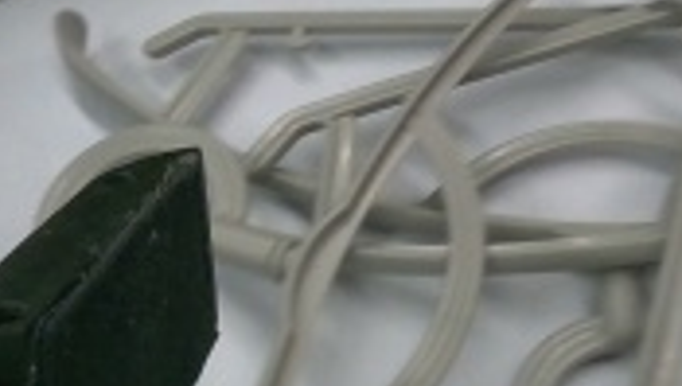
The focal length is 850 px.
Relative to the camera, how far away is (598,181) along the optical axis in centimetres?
27.1

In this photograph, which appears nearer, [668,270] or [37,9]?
[668,270]

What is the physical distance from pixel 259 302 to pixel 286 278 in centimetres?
1.8

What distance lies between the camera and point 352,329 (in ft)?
0.85

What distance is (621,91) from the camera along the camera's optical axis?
0.29 m

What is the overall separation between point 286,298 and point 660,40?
0.17 metres

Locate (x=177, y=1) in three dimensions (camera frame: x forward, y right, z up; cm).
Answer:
(36.4, -6.7, 8.1)

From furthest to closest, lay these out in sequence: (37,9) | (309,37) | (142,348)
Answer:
(37,9) → (309,37) → (142,348)

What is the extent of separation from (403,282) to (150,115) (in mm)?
113

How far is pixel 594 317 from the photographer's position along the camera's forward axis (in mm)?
237

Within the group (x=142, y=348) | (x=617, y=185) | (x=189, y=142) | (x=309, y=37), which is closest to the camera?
(x=142, y=348)

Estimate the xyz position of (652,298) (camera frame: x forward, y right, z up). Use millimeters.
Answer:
(239, 91, -31)

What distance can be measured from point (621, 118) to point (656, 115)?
0.041 ft

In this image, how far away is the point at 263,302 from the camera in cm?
27.0

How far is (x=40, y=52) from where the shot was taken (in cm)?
35.9

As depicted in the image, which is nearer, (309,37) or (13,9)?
(309,37)

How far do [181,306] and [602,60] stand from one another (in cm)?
24.4

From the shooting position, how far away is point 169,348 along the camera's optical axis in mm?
93

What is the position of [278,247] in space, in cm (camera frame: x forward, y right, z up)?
(26.7, -1.8, -1.6)

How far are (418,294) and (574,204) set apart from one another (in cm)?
5.8

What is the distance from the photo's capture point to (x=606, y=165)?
0.28 metres

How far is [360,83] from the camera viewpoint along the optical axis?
318 mm

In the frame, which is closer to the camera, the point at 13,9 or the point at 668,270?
the point at 668,270
